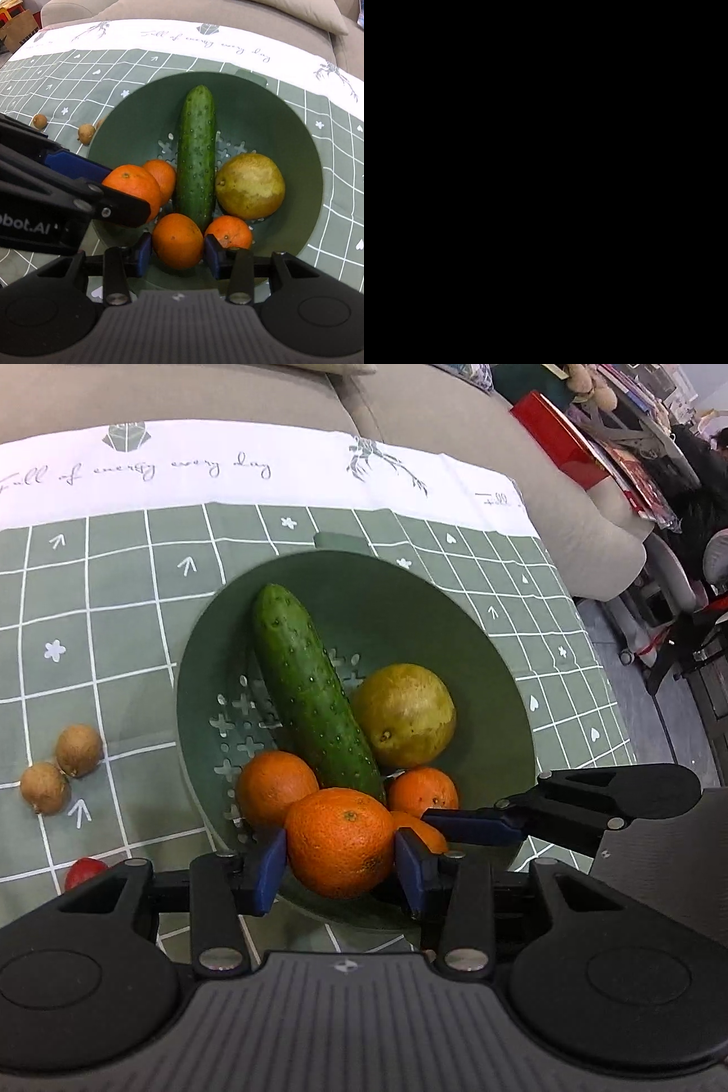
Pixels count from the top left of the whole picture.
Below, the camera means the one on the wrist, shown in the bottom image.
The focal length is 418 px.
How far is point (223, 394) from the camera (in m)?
0.349
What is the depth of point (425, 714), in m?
0.229
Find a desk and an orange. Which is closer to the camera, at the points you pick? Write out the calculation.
Desk: pixel (6, 616), depth ≈ 19.5 cm
Orange: pixel (340, 840), depth ≈ 13.9 cm
Comparison: 13.9 < 19.5
Closer to the camera: orange
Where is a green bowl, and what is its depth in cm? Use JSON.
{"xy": [464, 665], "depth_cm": 25.2}
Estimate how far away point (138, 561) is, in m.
0.246
